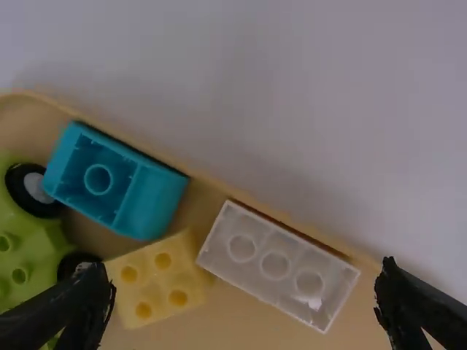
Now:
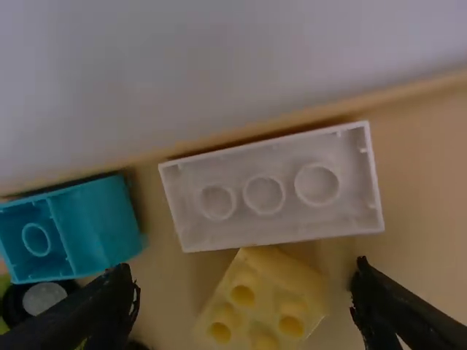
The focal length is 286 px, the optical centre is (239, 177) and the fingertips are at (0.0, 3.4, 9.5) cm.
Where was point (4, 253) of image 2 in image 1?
[60, 166]
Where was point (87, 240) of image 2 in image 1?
[139, 210]
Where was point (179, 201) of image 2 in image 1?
[217, 231]
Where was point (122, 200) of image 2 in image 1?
[177, 199]
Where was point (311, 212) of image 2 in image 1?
[293, 294]
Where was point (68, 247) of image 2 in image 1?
[124, 205]
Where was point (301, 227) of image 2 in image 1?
[280, 299]
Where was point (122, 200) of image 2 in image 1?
[177, 198]
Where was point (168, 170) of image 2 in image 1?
[229, 209]
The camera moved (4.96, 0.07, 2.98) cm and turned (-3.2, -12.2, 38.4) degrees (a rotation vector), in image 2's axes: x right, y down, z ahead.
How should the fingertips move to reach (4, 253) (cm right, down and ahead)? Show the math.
Match in image 1: (60, 166)
Lens distortion: small
With the camera's turn undone = (60, 166) rotated by (3.2, 12.2, -38.4) degrees = (156, 237)
Parallax in x = 156 - 4 = 152 px
Pixels from centre = 156 - 239 = -83 px
Depth = (focal length · move right - pixels from centre · move ahead) / parallax = (286 · 4.96 - (-83) · 2.98) / 152 = (1418.56 - (-247.34)) / 152 = 1665.9 / 152 = 11.0 cm
Right of the camera ≈ -9.2 cm
Down from the camera ≈ 3.0 cm
Offset = (right, down, depth) - fingertips = (-9.2, 3.0, 11.0) - (0.0, 3.4, 9.5) = (-9.2, -0.4, 1.5) cm
Would the fingertips close on that exact spot? no
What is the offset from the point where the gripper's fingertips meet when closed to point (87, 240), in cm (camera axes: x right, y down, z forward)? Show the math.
Match in image 1: (139, 210)
Lens distortion: small
With the camera's turn undone = (139, 210) rotated by (3.2, 12.2, -38.4) degrees = (234, 227)
Parallax in x = 234 - 87 = 147 px
Pixels from centre = 234 - 239 = -5 px
Depth = (focal length · move right - pixels from centre · move ahead) / parallax = (286 · 4.96 - (-5) · 2.98) / 147 = (1418.56 - (-14.9)) / 147 = 1433.46 / 147 = 9.8 cm
Right of the camera = (x - centre x) · depth / focal length = (87 - 239) · 9.8 / 286 = -5.2 cm
Down from the camera = (y - centre y) · depth / focal length = (240 - 177) · 9.8 / 286 = 2.2 cm
Offset = (right, down, depth) - fingertips = (-5.2, 2.2, 9.8) - (0.0, 3.4, 9.5) = (-5.2, -1.2, 0.3) cm
Would the fingertips close on that exact spot? no
